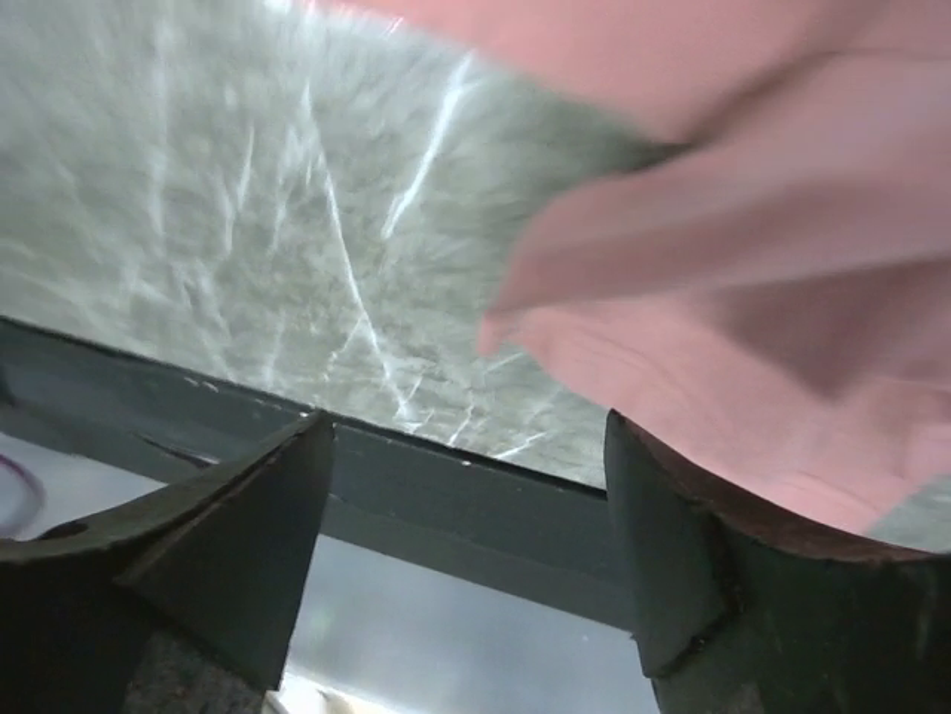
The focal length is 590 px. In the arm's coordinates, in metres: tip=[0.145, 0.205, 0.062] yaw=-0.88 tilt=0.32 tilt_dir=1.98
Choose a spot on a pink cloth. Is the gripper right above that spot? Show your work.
Pink cloth: pixel (745, 293)
Where the gripper would land: (525, 294)
Gap right in the picture ~ 0.063 m
Gap up in the picture ~ 0.015 m
Picture right, in the arm's axes = (cos(yaw), sin(yaw)) = (cos(-0.88), sin(-0.88)) = (0.637, -0.771)
Picture up, in the arm's axes = (-sin(yaw), cos(yaw)) = (0.771, 0.637)
Move = gap right * picture right + gap up * picture up = 0.063 * (0.637, -0.771) + 0.015 * (0.771, 0.637) = (0.052, -0.039) m
Goal = tip + move = (0.145, 0.205) + (0.052, -0.039) = (0.197, 0.166) m
Distance to move = sqrt(0.052**2 + (-0.039)**2) = 0.065 m
Lined up (within 0.02 m)? 0.065 >= 0.02, so no
